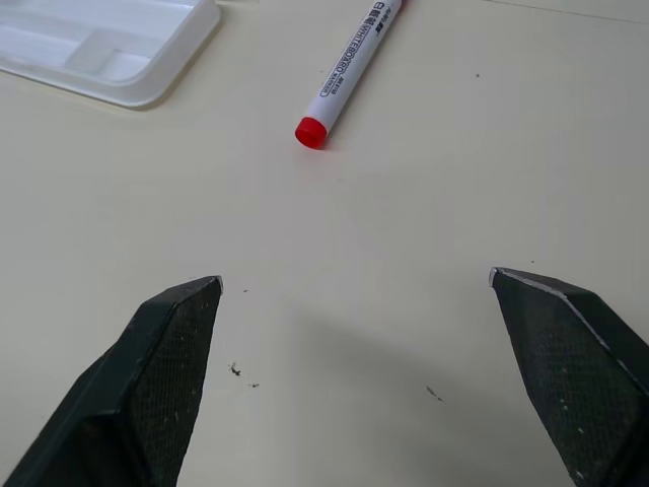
<question>What's the depth of the point at (151,307) in this frame?</question>
<answer>About 75 millimetres.</answer>
<question>which is nearer, the point at (87,97) or the point at (172,414)</question>
<answer>Pretty sure it's the point at (172,414).</answer>
<question>Checking: how far is the point at (340,335) from my camera right now?</question>
<answer>It's roughly 138 millimetres from the lens.</answer>
<question>The point at (151,307) from the point at (238,391), distance?</question>
<answer>Estimated: 62 millimetres.</answer>
